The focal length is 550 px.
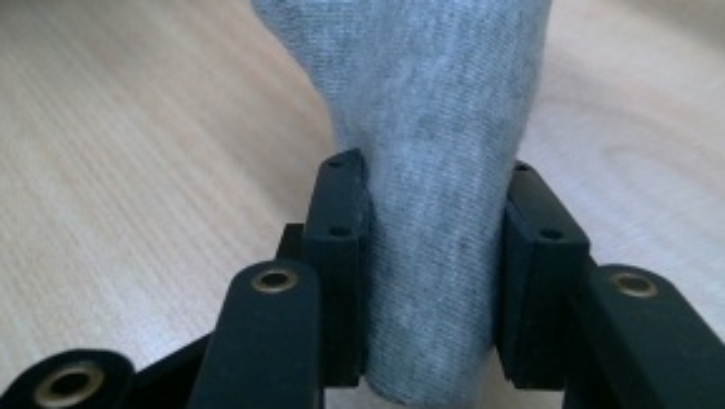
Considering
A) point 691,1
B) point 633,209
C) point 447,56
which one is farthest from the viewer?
point 691,1

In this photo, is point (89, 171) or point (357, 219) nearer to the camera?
point (357, 219)

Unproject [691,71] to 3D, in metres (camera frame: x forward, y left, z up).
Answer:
(0.130, -0.081, 0.033)

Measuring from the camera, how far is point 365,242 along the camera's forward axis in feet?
0.27

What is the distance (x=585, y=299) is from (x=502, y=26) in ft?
0.13

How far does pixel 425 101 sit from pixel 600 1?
0.319 ft

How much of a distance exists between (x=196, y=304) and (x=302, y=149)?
46 mm

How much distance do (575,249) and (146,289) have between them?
100mm

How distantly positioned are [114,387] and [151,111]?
0.373ft

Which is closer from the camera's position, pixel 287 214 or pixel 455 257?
pixel 455 257

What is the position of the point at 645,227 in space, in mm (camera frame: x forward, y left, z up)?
(115, -61, -5)

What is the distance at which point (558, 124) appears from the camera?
13.0 cm

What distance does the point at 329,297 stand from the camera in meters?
0.08

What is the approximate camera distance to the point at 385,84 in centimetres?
8.2

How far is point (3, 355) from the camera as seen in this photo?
130 mm

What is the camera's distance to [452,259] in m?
0.08

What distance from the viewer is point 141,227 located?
0.14m

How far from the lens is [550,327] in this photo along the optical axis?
0.247ft

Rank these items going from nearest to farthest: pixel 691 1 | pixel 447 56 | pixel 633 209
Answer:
1. pixel 447 56
2. pixel 633 209
3. pixel 691 1

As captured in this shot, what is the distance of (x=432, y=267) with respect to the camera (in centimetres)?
7.8

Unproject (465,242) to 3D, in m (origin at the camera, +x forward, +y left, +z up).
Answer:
(0.078, -0.015, -0.005)

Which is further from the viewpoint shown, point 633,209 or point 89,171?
point 89,171
